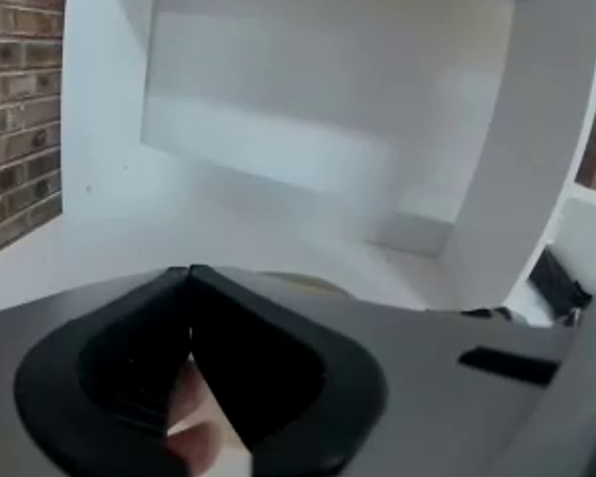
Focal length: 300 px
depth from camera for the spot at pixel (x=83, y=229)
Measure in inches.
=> 17.6in.
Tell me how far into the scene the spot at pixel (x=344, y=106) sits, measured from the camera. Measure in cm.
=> 62.2cm.
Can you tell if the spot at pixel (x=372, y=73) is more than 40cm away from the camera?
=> Yes.
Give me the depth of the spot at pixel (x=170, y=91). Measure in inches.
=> 24.2in.
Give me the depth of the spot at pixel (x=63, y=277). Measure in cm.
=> 35.2cm.
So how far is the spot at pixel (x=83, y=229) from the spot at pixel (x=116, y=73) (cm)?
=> 29.3cm.
